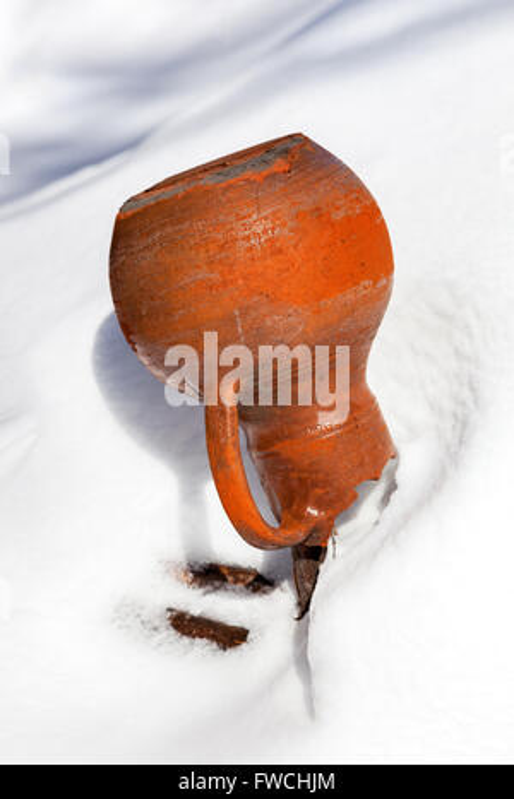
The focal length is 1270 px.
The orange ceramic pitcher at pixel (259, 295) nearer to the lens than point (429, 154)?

Yes

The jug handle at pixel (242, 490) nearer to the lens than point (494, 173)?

Yes

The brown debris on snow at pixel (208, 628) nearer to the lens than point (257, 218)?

No

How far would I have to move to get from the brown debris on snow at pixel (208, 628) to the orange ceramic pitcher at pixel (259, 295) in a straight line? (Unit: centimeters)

~23.2 centimeters

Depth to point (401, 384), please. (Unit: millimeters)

~834 millimeters

